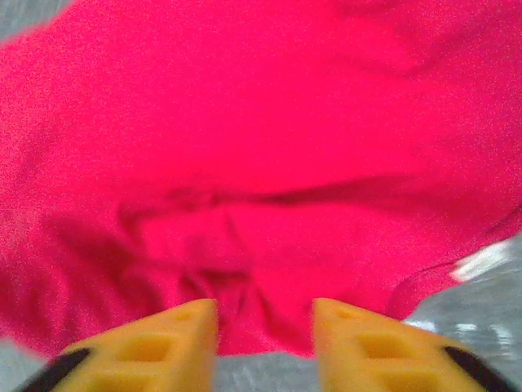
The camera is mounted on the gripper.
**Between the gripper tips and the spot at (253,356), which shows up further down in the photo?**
The spot at (253,356)

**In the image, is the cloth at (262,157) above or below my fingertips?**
Above

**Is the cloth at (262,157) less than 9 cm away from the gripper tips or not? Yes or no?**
No

